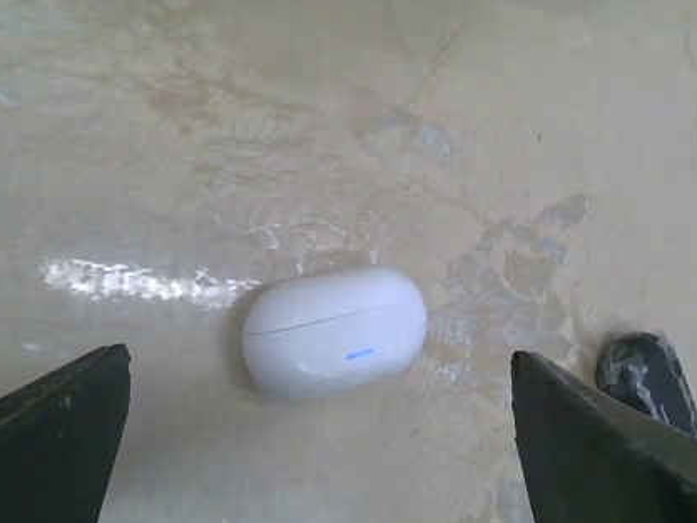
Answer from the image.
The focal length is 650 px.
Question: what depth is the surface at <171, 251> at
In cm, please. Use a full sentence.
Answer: The surface at <171, 251> lies at roughly 21.1 cm from the camera.

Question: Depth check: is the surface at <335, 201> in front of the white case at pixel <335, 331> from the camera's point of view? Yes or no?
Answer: No.

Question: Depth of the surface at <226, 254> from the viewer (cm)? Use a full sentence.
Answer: From where the picture was taken, the surface at <226, 254> is about 22.0 cm away.

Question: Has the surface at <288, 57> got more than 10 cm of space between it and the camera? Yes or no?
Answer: Yes.

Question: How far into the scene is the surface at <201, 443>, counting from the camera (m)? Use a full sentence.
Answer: The camera is separated from the surface at <201, 443> by 0.209 m.

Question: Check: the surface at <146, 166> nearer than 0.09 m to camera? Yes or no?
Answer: No.

